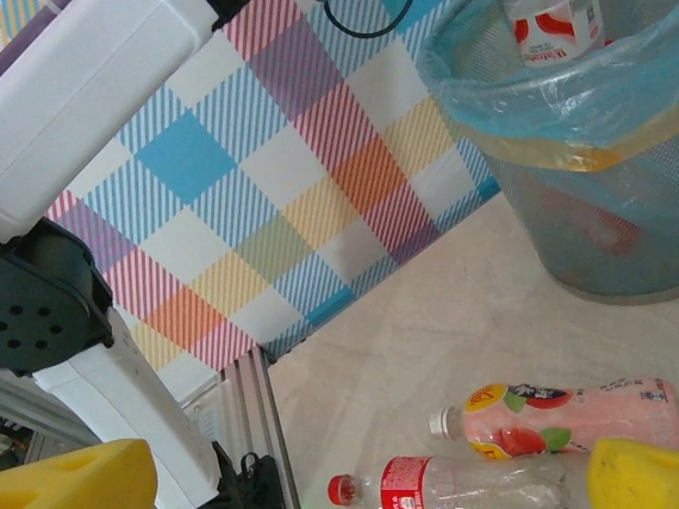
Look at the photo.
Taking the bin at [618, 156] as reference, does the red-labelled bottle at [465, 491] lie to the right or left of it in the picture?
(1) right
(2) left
(2)
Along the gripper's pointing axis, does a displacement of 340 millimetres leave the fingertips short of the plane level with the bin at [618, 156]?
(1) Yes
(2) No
(2)
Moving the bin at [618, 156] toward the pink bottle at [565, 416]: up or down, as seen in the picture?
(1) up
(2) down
(2)
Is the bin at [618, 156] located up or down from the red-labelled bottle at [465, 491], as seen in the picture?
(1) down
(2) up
(2)
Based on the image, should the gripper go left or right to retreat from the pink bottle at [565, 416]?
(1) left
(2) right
(1)
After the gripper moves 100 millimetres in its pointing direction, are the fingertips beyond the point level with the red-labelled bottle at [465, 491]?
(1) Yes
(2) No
(2)
